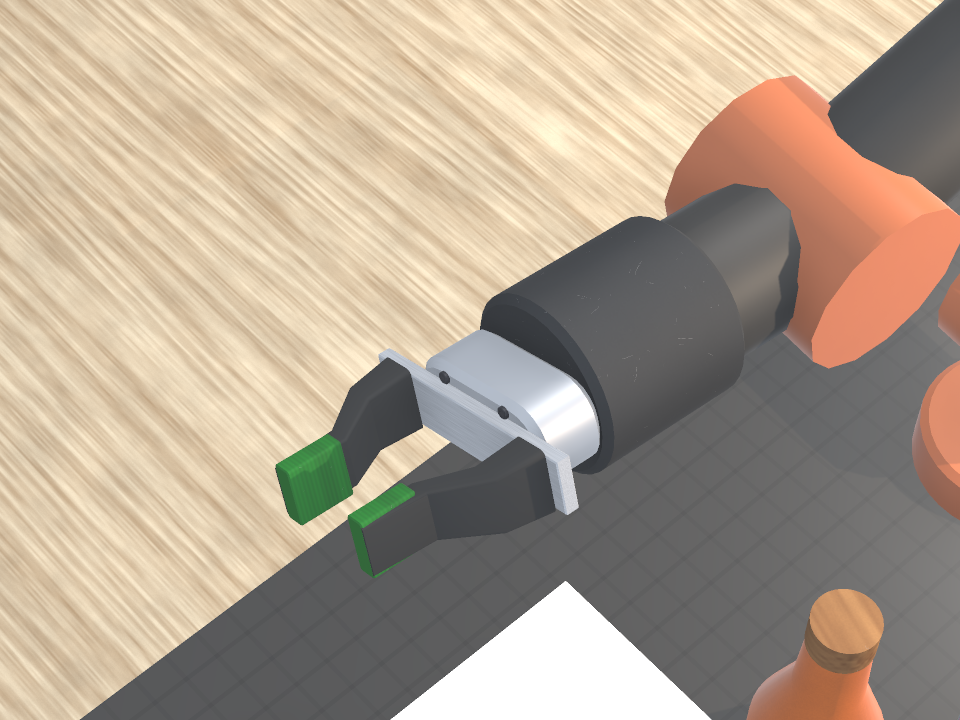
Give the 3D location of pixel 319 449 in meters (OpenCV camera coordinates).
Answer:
(-0.056, 0.031, 0.784)

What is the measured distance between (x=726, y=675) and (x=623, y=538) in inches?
3.77

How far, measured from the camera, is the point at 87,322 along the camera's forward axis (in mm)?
2112

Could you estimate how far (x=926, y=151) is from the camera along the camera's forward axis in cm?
84.6

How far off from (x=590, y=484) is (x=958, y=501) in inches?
7.74

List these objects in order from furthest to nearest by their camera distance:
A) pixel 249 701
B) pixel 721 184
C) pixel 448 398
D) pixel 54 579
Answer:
pixel 54 579 → pixel 249 701 → pixel 721 184 → pixel 448 398

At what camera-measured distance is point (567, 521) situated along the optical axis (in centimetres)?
120.5

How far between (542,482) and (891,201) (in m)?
0.178

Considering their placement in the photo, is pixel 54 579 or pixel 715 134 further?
pixel 54 579

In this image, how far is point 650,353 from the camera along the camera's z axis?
792 millimetres

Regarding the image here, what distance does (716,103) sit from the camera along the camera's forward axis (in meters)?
2.282

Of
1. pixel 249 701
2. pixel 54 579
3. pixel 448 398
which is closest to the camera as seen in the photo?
pixel 448 398

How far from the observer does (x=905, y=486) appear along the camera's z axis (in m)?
1.220

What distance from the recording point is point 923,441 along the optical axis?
1201mm

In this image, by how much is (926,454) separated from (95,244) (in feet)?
3.791

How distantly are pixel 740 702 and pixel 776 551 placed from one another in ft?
0.305

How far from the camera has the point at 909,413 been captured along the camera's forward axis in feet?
4.095

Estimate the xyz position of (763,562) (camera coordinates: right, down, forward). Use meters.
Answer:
(0.151, 0.108, 1.191)

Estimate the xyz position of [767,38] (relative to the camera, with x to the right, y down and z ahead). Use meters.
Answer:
(0.300, -0.335, 2.335)

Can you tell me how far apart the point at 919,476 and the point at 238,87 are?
122.4 cm

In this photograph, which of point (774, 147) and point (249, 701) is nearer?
point (774, 147)

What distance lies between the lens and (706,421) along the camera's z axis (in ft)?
4.080

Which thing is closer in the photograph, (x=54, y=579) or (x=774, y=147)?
(x=774, y=147)
